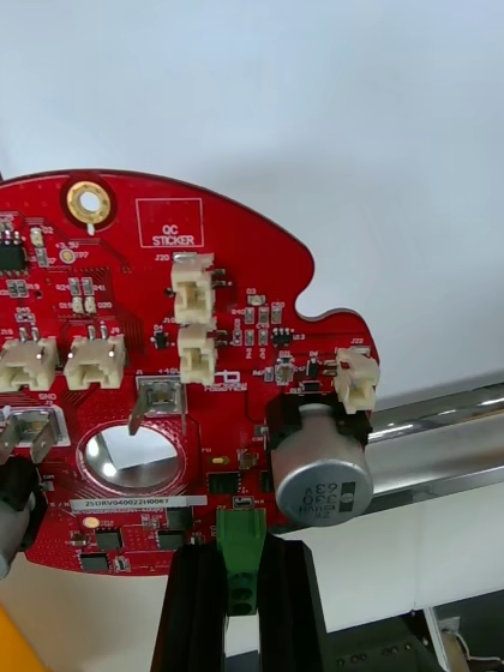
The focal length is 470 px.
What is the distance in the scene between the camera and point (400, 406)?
20.6cm

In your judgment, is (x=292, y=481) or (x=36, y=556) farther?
(x=36, y=556)

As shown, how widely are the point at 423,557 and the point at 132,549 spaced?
0.696 feet

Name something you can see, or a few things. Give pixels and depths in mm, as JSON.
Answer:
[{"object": "metal tray", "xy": [475, 426], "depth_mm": 202}, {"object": "round red circuit board", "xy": [151, 359], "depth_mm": 95}]

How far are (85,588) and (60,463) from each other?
171 mm

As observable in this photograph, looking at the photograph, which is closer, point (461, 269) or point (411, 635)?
point (461, 269)

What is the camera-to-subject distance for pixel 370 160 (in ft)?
0.494

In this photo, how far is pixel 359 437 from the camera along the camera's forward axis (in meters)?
0.094

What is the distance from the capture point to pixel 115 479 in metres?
0.111

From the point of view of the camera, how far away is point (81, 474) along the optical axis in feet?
0.355

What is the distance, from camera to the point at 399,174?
0.506 feet

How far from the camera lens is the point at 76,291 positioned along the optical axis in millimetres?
87

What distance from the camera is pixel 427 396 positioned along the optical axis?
0.674 ft

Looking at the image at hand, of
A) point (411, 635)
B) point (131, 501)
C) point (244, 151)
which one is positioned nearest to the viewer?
point (131, 501)

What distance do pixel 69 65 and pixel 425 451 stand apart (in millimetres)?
185

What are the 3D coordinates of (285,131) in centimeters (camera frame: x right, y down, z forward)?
(1.0, -6.2, 14.2)

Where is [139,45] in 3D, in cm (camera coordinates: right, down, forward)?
(-3.0, -7.8, 12.5)

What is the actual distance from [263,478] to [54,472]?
0.048m
